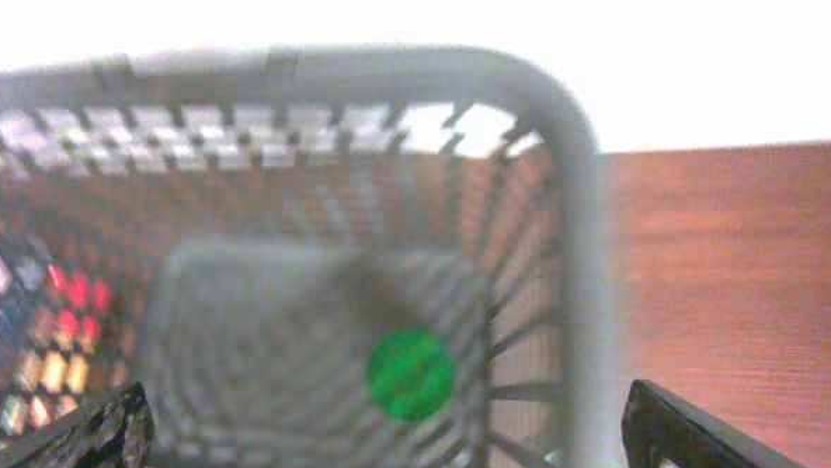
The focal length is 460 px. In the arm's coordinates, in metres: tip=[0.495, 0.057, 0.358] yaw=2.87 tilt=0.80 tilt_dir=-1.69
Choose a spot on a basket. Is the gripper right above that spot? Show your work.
Basket: pixel (324, 205)
Going straight down, the gripper lands at: (444, 407)
Error right in the image ≈ -0.099 m
Error up in the image ≈ 0.166 m
Image right, in the arm's axes = (cos(yaw), sin(yaw)) = (cos(2.87), sin(2.87)) = (-0.963, 0.268)
Image up, in the arm's axes = (-sin(yaw), cos(yaw)) = (-0.268, -0.963)
Move = error right × image right + error up × image up = -0.099 × (-0.963, 0.268) + 0.166 × (-0.268, -0.963) = (0.051, -0.186) m
New position = tip + move = (0.495, 0.057) + (0.051, -0.186) = (0.546, -0.129) m
Length of the move = √(0.051² + (-0.186)²) = 0.193 m
Lined up (within 0.02 m)? 0.193 ≥ 0.02, so no
